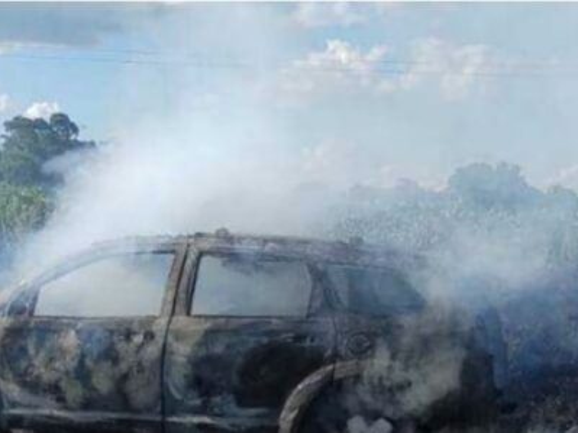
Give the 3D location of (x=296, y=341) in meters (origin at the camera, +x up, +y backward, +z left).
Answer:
(-0.74, -6.46, -0.04)

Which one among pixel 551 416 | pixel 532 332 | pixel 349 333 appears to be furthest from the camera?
pixel 532 332

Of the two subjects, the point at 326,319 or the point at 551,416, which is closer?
the point at 326,319

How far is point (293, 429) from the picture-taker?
642cm

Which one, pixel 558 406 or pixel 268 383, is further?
pixel 558 406

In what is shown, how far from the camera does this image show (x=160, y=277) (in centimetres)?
686

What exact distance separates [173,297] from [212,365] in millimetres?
506

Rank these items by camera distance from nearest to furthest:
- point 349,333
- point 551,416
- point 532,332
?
point 349,333, point 551,416, point 532,332

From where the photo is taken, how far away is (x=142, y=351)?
670 centimetres

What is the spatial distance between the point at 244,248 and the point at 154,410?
1140 mm

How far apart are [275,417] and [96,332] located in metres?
1.27

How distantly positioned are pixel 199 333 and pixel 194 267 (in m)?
0.43

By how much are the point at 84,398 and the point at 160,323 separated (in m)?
0.70

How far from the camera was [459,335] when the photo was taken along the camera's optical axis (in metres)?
6.52

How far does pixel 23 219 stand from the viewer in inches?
652

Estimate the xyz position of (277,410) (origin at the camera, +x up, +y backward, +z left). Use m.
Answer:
(-1.16, -6.50, 0.07)

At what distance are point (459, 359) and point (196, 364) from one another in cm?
160

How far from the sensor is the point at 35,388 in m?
6.90

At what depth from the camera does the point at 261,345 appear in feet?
21.3

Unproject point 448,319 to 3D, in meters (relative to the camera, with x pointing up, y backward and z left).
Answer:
(-0.62, -6.53, -0.97)

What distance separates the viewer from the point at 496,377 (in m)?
6.76

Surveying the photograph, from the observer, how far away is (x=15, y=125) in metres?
20.2

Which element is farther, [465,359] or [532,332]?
[532,332]
